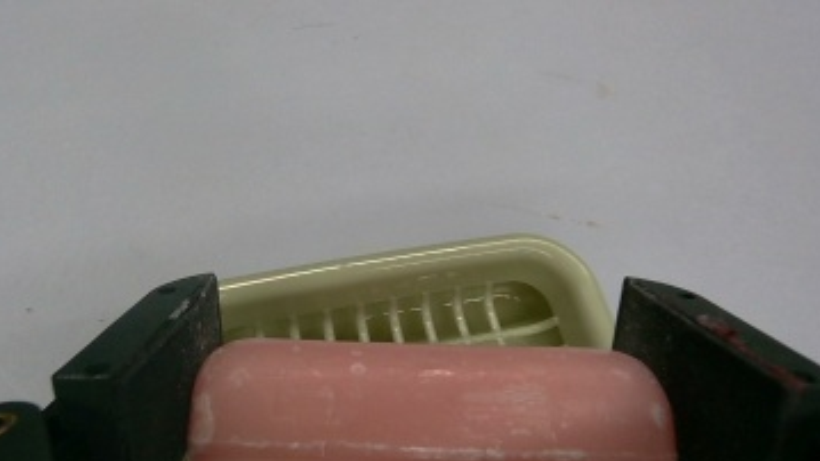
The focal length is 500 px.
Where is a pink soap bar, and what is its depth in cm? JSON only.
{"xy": [352, 432], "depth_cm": 7.4}
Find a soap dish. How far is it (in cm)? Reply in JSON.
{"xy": [503, 290], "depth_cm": 14.9}
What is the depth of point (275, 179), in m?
0.185
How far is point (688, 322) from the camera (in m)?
0.077
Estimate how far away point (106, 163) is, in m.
0.184
